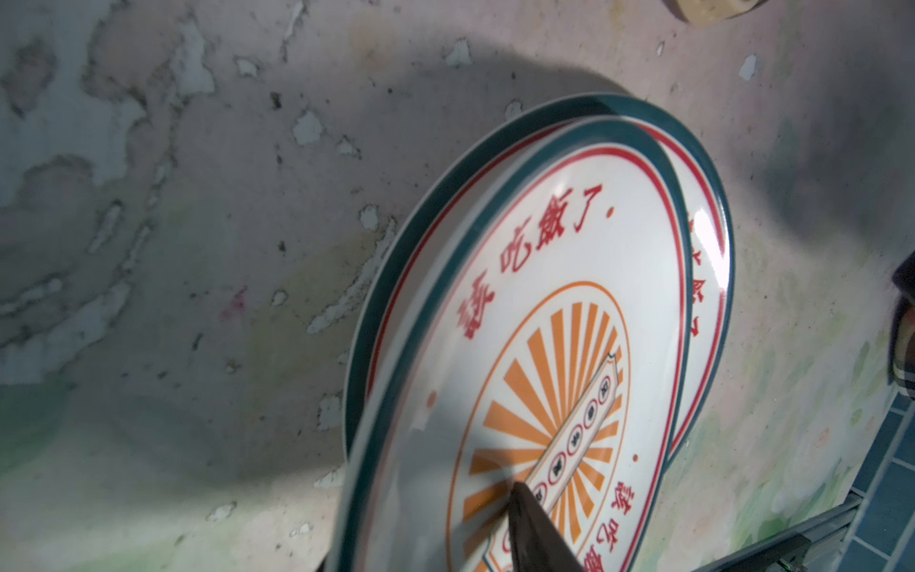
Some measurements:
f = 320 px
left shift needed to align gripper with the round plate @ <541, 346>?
No
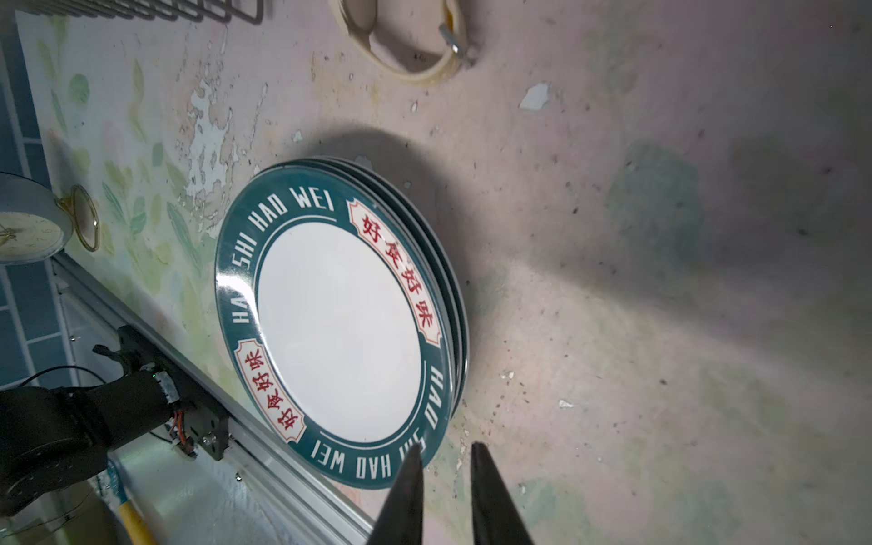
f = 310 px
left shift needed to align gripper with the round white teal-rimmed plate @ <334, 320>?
Yes
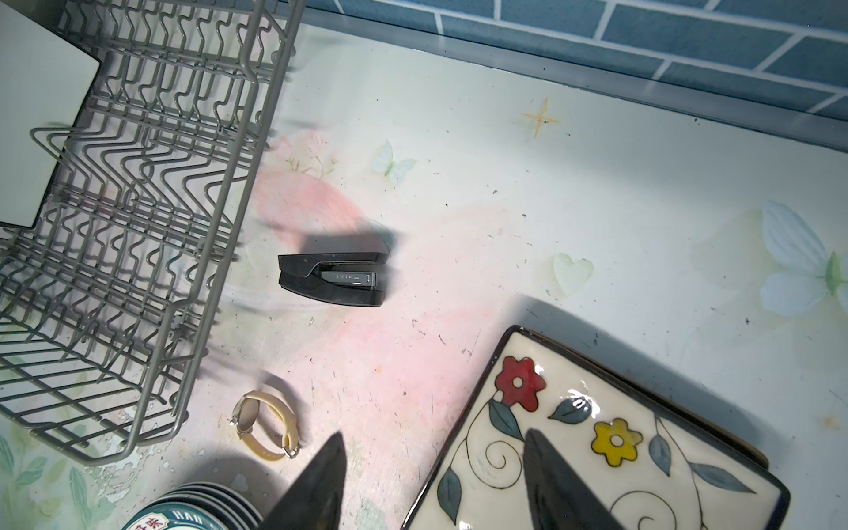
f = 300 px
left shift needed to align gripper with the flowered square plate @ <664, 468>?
No
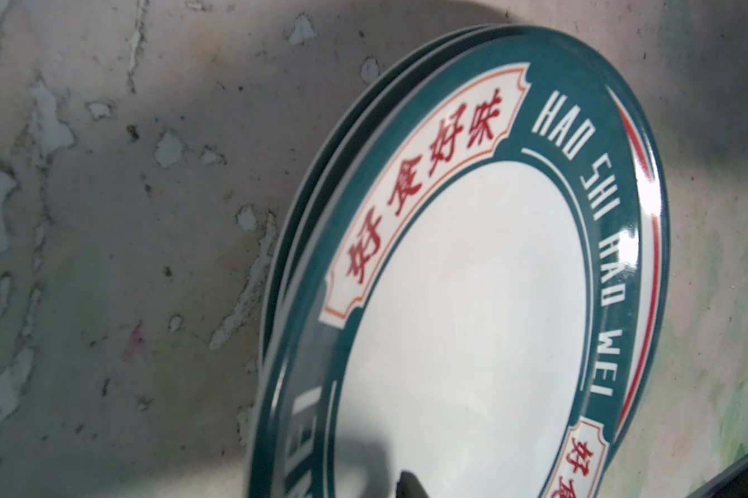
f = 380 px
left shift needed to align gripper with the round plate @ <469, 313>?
No
